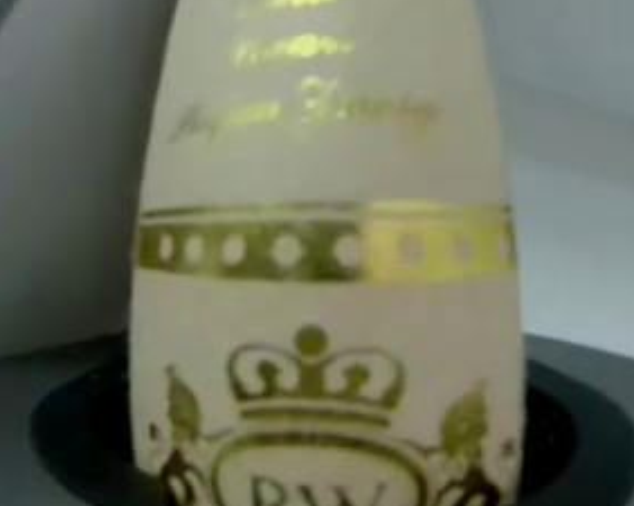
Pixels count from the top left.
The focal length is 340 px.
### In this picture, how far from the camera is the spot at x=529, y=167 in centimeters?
About 23.8 centimeters.

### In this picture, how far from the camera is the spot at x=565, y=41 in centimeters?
About 16.9 centimeters.

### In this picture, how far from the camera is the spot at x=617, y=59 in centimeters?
About 16.3 centimeters.

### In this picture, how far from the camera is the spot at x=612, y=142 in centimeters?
About 22.2 centimeters.

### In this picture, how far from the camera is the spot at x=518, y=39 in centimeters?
About 18.6 centimeters.

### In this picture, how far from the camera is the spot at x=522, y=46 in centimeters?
About 19.1 centimeters.

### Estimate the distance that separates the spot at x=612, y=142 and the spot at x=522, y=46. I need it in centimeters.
About 12.2 centimeters.

